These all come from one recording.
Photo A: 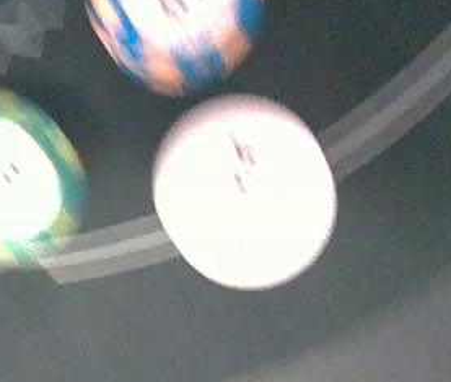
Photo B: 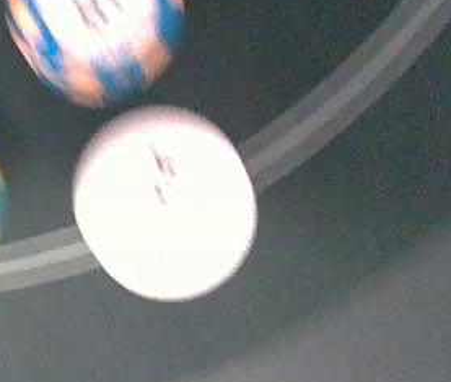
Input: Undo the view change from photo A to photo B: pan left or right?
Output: left
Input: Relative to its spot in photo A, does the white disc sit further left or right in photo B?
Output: left
